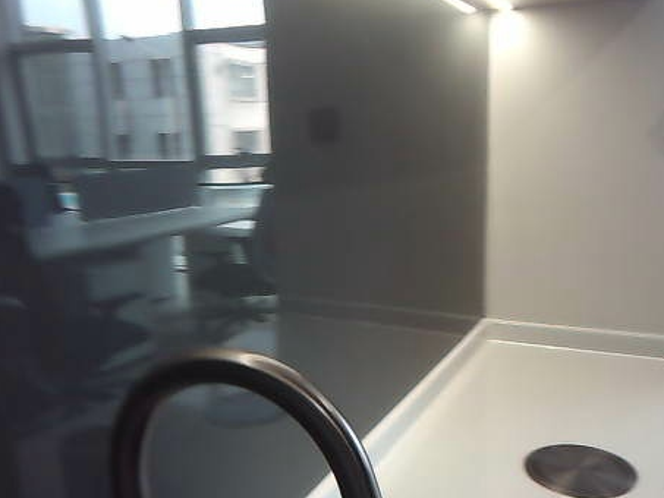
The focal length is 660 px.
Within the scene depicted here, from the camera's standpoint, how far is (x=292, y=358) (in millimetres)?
821

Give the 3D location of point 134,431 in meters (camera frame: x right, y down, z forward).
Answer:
(-0.135, 0.126, 0.463)

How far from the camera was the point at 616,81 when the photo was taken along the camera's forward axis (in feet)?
4.47

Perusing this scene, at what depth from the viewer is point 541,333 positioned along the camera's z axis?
1.53 meters

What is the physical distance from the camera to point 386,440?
107.4 centimetres

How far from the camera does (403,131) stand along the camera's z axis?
3.564ft

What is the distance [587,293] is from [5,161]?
128.6 centimetres

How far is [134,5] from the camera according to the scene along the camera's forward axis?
22.28 inches

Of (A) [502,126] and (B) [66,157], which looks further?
(A) [502,126]

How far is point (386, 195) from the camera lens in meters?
1.04

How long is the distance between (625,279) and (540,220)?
22.6cm

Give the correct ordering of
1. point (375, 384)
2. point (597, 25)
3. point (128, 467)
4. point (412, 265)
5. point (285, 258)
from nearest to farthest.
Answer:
point (128, 467)
point (285, 258)
point (375, 384)
point (412, 265)
point (597, 25)

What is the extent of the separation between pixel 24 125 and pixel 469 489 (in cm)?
77.1

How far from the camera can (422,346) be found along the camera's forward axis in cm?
123.1

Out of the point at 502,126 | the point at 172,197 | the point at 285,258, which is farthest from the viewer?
the point at 502,126

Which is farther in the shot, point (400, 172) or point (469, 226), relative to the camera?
point (469, 226)

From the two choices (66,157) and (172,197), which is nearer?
(66,157)

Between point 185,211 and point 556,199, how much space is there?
1050 millimetres

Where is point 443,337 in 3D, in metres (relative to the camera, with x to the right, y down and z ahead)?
(0.227, 0.181, 1.335)

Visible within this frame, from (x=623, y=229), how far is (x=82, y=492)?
1220mm

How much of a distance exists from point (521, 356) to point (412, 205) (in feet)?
1.86

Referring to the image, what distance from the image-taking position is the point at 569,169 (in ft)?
4.73

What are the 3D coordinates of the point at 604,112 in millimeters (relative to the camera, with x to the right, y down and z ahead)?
(573, -288, 1385)
